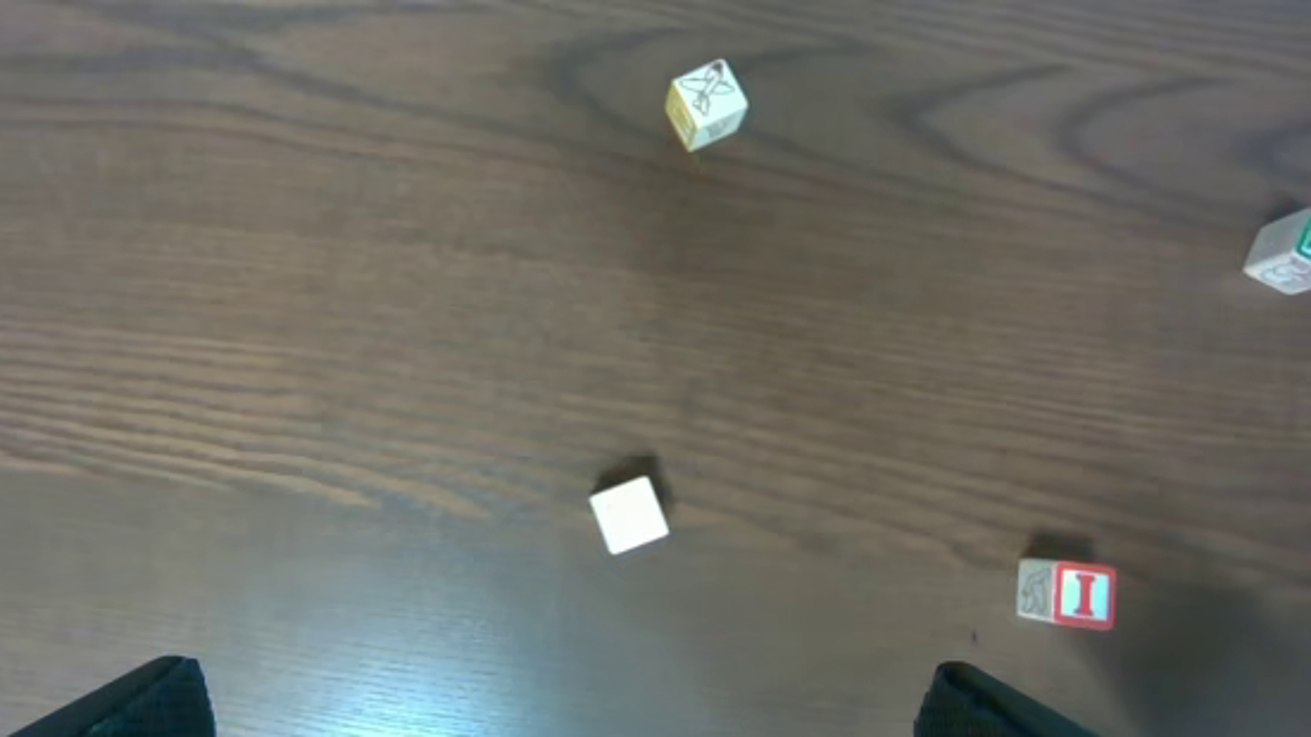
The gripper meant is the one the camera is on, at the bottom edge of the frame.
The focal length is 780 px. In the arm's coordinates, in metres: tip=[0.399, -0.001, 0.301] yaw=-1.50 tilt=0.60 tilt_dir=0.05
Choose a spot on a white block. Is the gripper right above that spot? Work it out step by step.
White block: pixel (626, 507)
Spot straight below the gripper: (544, 579)
Offset right in the image ~ 0.040 m
Offset up in the image ~ 0.036 m
Image right, in the arm's axes = (cos(yaw), sin(yaw)) = (cos(-1.50), sin(-1.50)) = (0.071, -0.997)
Image up, in the arm's axes = (-sin(yaw), cos(yaw)) = (0.997, 0.071)
Move = offset right * image right + offset up * image up = 0.040 * (0.071, -0.997) + 0.036 * (0.997, 0.071) = (0.039, -0.037) m
Goal = tip + move = (0.399, -0.001) + (0.039, -0.037) = (0.438, -0.038) m
Distance to move = sqrt(0.039**2 + (-0.037)**2) = 0.054 m
Lined up (within 0.02 m)? 0.054 >= 0.02, so no
